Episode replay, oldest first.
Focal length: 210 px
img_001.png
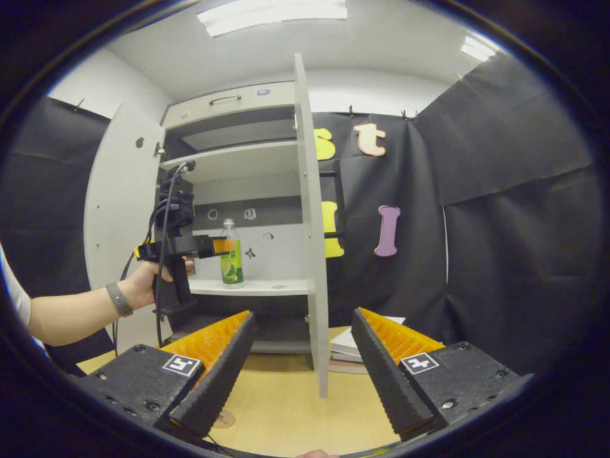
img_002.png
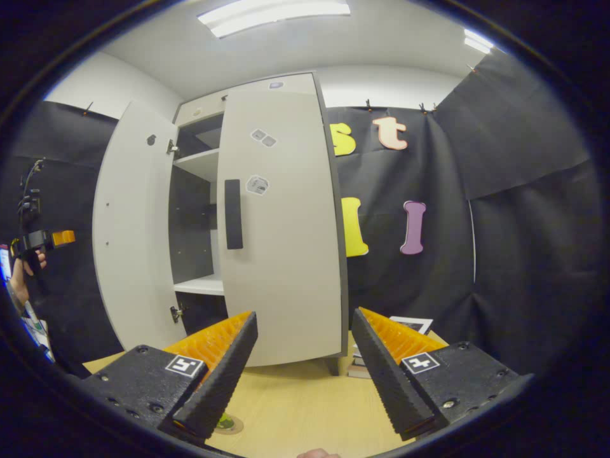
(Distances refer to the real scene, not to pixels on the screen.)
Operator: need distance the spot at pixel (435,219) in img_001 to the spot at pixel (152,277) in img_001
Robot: About 1173 millimeters.
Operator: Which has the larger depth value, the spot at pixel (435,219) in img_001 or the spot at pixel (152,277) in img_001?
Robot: The spot at pixel (435,219) in img_001.
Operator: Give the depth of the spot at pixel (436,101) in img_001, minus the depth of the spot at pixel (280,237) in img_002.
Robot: 338 millimeters.
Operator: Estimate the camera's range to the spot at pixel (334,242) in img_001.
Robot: About 964 millimeters.
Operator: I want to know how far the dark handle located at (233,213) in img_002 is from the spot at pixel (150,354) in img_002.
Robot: About 354 millimeters.
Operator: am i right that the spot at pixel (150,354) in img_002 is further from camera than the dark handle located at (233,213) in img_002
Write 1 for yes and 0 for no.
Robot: 0
